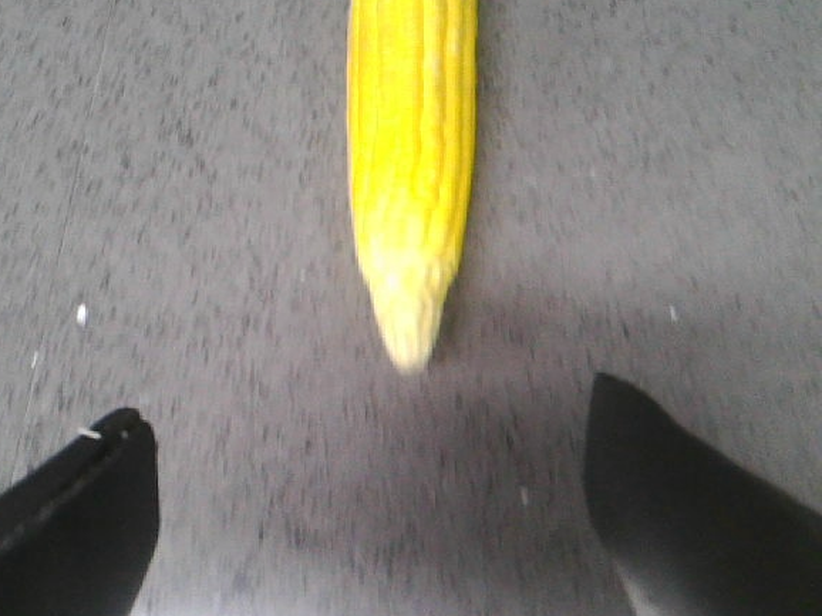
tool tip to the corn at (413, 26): 0.180 m.
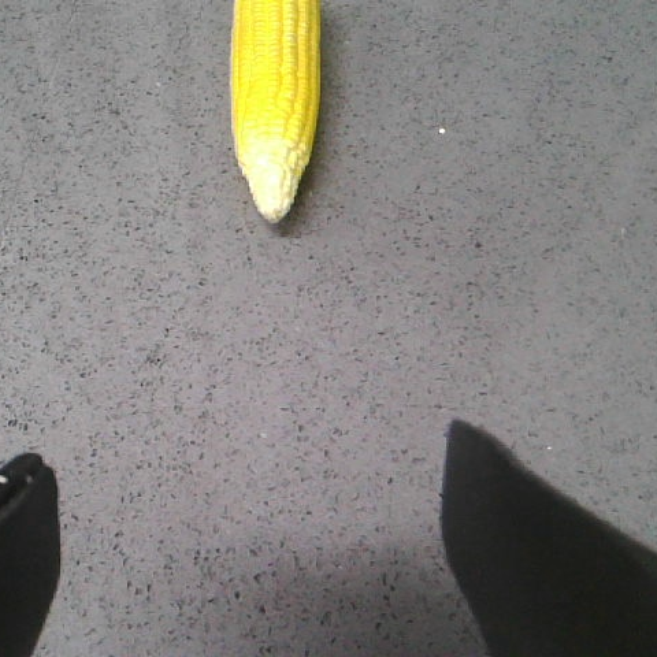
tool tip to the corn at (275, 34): 0.295 m.
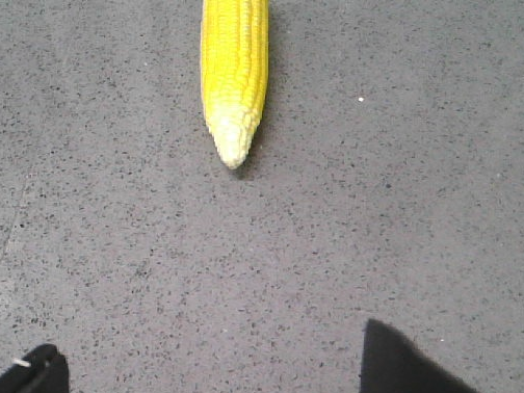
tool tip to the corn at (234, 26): 0.295 m.
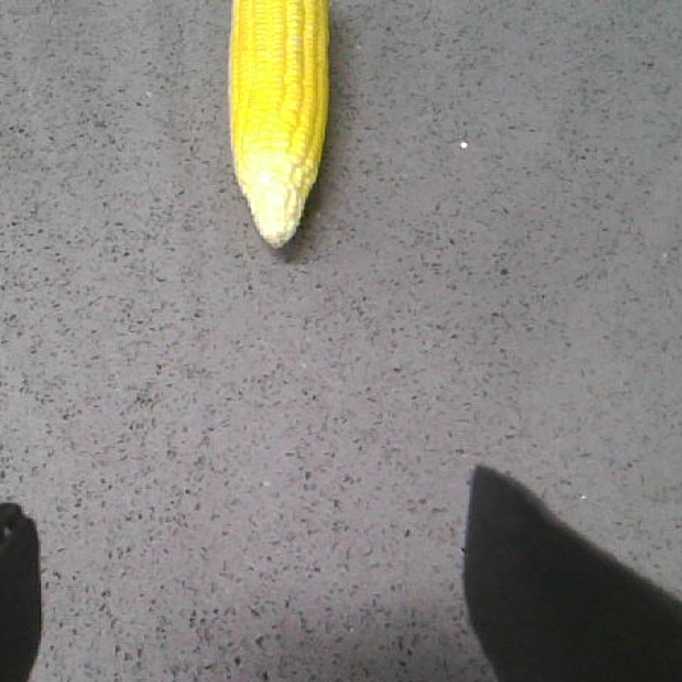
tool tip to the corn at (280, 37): 0.296 m.
